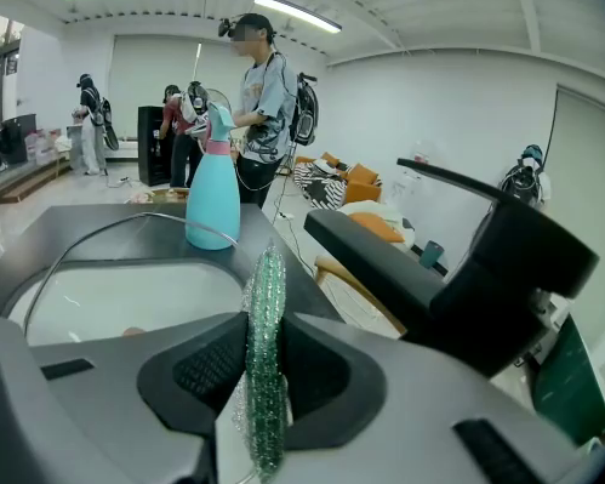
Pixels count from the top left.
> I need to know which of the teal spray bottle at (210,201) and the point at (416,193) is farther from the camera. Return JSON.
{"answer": "point at (416,193)"}
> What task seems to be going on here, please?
Cleaning a table
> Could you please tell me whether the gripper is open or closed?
The gripper is closed on a sparkly green item.
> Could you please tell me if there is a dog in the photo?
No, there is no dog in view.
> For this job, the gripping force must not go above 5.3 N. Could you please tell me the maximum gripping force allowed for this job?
The maximum gripping force allowed is 5.3 N.
